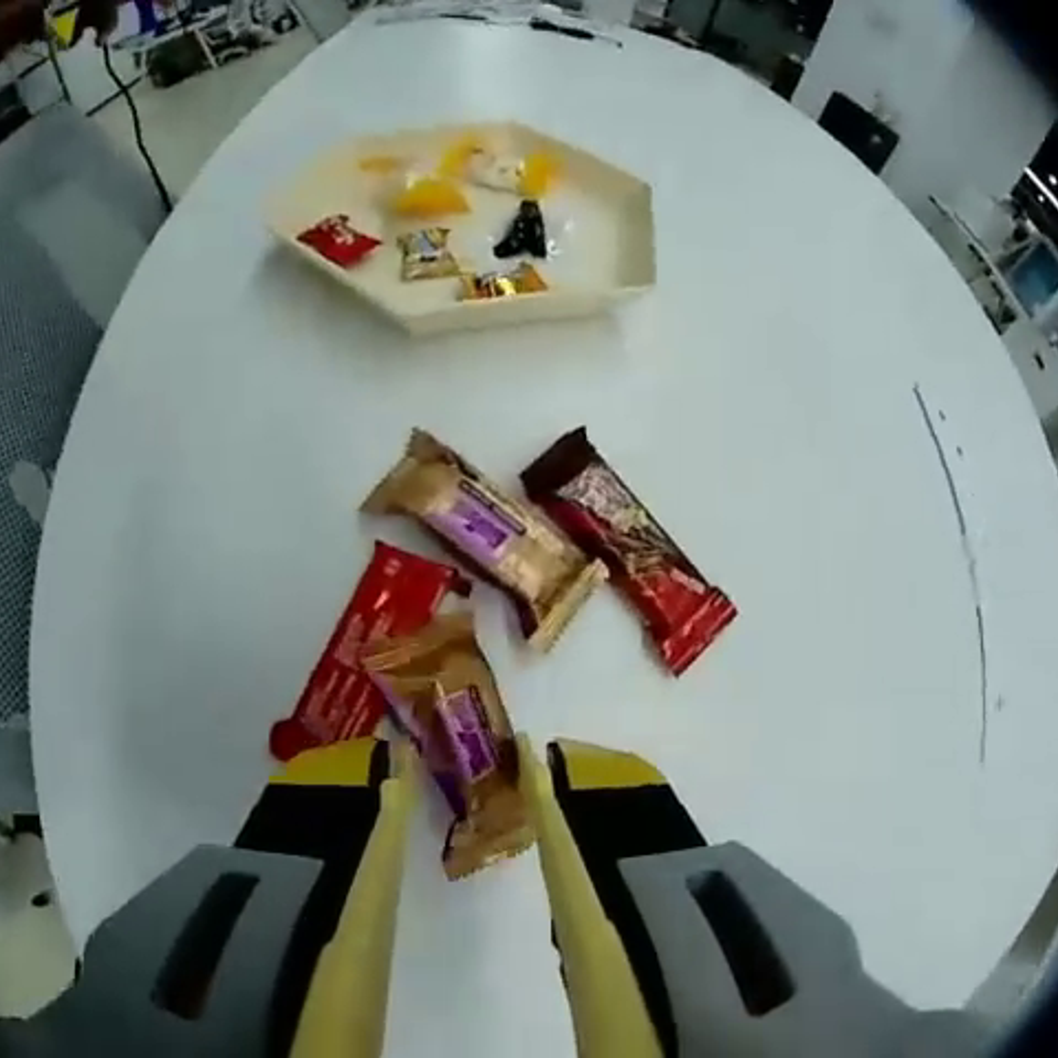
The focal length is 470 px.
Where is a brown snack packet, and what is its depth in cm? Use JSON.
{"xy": [508, 538], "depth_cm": 15.2}
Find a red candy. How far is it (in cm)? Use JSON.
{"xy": [336, 241], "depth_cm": 19.5}
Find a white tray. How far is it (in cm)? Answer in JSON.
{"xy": [596, 208], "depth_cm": 23.1}
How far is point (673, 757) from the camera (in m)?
0.15
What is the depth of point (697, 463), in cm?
18.7
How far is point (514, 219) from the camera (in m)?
0.22
